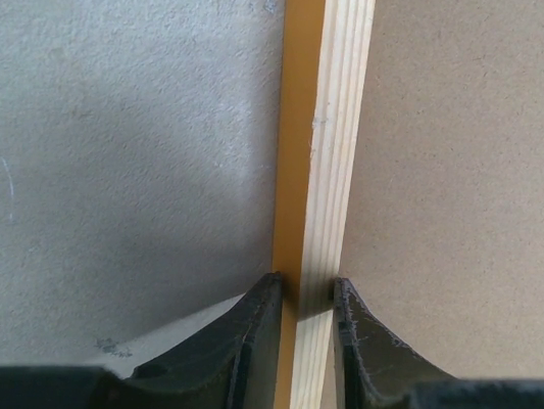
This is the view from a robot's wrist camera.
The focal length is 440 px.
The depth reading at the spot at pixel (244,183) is 13 cm.
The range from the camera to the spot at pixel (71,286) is 12 cm.
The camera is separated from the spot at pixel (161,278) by 13 cm.
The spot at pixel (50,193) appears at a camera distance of 11 cm.
